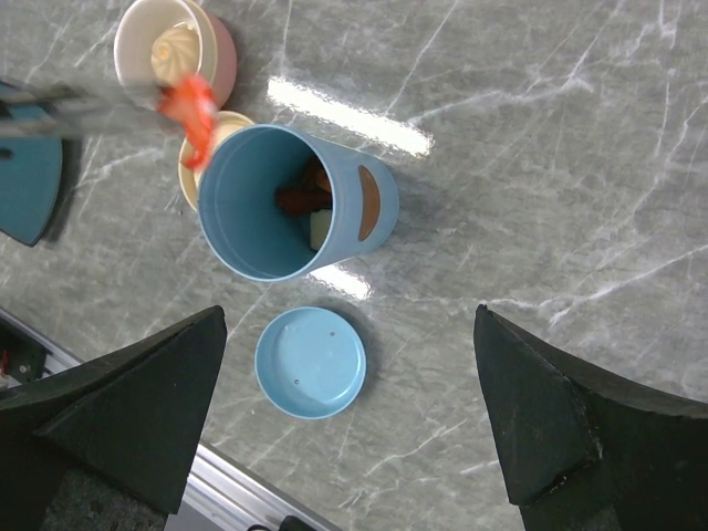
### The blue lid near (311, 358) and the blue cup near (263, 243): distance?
roughly 15.2 centimeters

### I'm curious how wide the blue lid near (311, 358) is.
Approximately 11.1 centimeters.

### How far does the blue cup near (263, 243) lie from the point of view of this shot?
It's roughly 35.9 centimeters from the lens.

